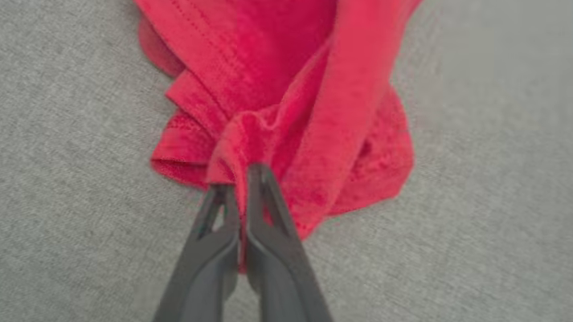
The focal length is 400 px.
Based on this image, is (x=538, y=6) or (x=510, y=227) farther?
(x=538, y=6)

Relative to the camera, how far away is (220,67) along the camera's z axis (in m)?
0.13

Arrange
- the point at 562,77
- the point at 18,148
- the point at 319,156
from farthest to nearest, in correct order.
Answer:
the point at 562,77 → the point at 18,148 → the point at 319,156

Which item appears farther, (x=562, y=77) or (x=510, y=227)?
(x=562, y=77)

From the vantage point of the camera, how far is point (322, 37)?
0.13m

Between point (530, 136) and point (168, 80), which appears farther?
point (530, 136)

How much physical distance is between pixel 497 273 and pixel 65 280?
16.9 centimetres

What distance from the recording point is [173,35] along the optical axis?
13.3cm

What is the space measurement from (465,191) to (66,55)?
17.7 centimetres

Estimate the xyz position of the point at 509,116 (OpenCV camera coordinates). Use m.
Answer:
(0.104, -0.022, 0.201)

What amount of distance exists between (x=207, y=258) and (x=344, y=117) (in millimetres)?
63

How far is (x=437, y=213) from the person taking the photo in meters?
0.18

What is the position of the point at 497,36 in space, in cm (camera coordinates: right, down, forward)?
(10.8, -6.4, 21.2)

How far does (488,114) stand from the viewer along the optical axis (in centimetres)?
19.7

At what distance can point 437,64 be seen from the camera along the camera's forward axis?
0.19 m

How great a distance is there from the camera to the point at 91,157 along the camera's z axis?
0.479 feet

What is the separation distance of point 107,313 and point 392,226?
0.11 meters

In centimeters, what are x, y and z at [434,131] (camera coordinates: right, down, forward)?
(6.4, -1.4, 18.5)

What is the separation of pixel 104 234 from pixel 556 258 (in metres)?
0.19

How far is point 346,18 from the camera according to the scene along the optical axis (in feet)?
0.39

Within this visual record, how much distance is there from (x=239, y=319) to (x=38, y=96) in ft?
0.38

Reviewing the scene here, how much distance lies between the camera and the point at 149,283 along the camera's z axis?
146 millimetres

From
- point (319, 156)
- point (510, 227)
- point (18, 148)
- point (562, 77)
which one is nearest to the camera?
point (319, 156)
